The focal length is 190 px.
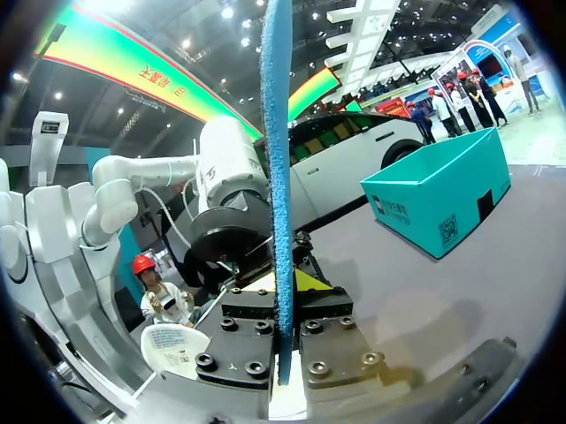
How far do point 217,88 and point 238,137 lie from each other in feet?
20.15

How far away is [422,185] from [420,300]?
0.17 meters

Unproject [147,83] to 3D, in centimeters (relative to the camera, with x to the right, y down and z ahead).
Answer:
(-398.6, -347.9, 345.4)

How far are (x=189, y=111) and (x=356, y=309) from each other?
6.45m

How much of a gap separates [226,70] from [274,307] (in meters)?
6.26

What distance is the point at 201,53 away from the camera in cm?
354.7

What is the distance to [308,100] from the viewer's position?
5861 mm

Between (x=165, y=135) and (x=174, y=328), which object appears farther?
(x=165, y=135)

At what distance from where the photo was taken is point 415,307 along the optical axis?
0.18 m

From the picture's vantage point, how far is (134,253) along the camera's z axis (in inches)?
61.40

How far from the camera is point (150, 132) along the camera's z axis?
4.51m

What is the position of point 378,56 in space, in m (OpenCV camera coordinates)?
(3.815, -6.008, 5.122)

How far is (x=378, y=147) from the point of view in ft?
7.47

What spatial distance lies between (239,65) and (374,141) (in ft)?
15.88

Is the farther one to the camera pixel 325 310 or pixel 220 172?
pixel 220 172

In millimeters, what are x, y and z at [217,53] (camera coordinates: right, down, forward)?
(-1905, -4269, 3795)

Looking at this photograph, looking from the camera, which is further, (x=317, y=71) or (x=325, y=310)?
(x=317, y=71)

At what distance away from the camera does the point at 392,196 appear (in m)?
0.35

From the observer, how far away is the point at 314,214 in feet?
8.39

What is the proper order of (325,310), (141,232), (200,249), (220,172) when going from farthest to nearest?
(141,232)
(220,172)
(200,249)
(325,310)

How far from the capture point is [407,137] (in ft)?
7.20

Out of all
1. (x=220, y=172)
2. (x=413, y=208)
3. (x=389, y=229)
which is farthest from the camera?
(x=389, y=229)

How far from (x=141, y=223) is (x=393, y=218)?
6.09 m
